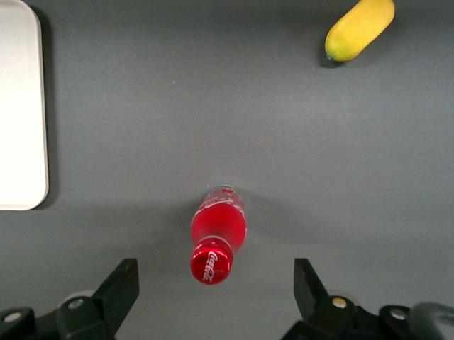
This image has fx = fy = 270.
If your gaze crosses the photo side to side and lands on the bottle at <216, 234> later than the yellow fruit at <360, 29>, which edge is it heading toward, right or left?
left
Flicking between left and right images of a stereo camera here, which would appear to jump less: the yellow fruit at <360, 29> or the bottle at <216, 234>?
the yellow fruit
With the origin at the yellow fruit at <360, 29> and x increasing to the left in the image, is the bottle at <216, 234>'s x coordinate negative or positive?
positive
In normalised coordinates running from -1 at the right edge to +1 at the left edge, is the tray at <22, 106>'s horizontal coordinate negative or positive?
positive
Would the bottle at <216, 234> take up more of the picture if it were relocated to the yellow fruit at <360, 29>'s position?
no
